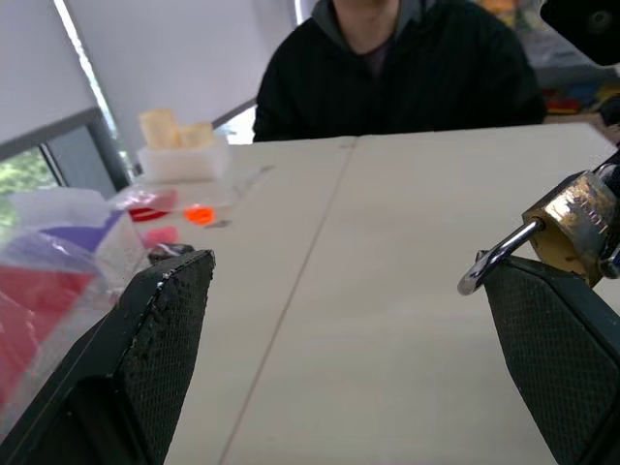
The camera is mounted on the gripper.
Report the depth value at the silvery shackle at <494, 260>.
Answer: about 3.5 in
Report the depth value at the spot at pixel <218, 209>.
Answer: about 20.0 in
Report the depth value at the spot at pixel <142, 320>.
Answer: about 2.6 in
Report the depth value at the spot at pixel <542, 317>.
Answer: about 2.9 in
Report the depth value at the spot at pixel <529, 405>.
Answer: about 3.1 in
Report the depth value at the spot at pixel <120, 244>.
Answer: about 14.8 in
